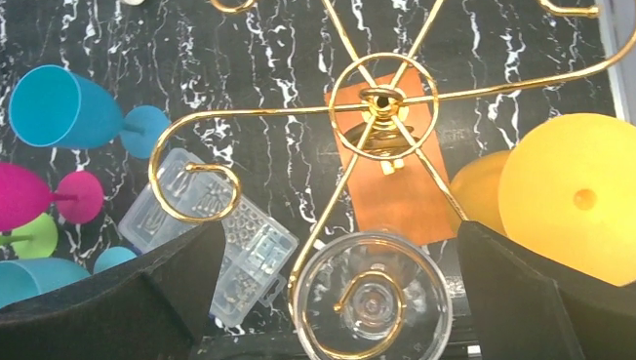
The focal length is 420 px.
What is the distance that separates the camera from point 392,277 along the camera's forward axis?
18.9 cm

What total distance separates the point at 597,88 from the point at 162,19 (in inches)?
22.85

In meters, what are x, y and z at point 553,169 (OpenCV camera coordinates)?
(0.103, -0.005, 0.177)

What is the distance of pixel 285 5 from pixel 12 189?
0.388 metres

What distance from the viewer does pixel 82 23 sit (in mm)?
632

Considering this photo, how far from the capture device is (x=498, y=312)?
107 mm

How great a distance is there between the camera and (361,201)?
51.8cm

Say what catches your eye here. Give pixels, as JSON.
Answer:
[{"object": "clear wine glass", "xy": [373, 322]}, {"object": "yellow wine glass", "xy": [589, 199]}, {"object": "wine glass rack", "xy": [381, 104]}]

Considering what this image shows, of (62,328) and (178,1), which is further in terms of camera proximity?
(178,1)

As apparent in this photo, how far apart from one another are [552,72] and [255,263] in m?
0.433

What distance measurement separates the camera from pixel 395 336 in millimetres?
187

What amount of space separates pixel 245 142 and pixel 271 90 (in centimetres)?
7.9

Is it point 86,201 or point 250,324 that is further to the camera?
point 86,201

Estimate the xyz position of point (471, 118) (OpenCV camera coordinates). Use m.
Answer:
(0.191, -0.076, 0.513)

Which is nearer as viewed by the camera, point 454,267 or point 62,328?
point 62,328

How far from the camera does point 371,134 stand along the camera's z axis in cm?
23.0

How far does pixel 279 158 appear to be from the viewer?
0.562 metres

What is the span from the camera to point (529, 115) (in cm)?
49.9
